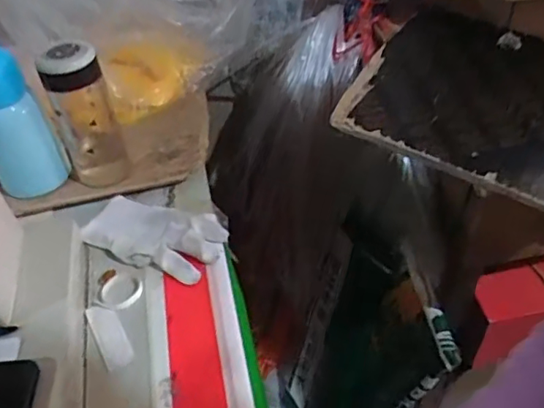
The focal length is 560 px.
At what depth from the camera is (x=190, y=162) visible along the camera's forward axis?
728 mm

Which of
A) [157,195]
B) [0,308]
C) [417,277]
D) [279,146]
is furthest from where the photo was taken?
[279,146]

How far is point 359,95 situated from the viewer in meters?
0.753

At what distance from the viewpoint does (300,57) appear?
3.062 feet

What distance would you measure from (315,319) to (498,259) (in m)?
0.473

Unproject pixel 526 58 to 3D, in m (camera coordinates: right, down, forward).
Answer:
(0.352, -0.201, 0.775)

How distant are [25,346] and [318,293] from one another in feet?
2.543

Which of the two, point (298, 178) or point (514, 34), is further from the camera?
point (298, 178)

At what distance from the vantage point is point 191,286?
600 mm

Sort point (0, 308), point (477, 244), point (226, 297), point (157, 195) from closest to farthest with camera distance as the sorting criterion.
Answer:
point (0, 308), point (226, 297), point (157, 195), point (477, 244)

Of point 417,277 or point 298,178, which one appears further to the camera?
point 298,178

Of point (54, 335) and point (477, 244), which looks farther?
point (477, 244)

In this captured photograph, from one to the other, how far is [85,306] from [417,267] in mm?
494

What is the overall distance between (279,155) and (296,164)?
0.122ft

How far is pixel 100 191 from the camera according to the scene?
69.7 centimetres

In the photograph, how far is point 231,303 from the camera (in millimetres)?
579

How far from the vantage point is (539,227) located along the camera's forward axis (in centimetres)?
75.5

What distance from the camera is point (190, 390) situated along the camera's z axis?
51.8 cm

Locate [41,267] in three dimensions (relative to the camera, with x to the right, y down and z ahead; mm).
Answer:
(-273, 75, 662)

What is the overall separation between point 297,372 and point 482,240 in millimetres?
582

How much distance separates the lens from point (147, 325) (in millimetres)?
568

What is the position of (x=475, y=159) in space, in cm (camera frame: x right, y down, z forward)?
(24.1, -5.3, 66.0)

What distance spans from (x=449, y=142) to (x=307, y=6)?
22.72 inches
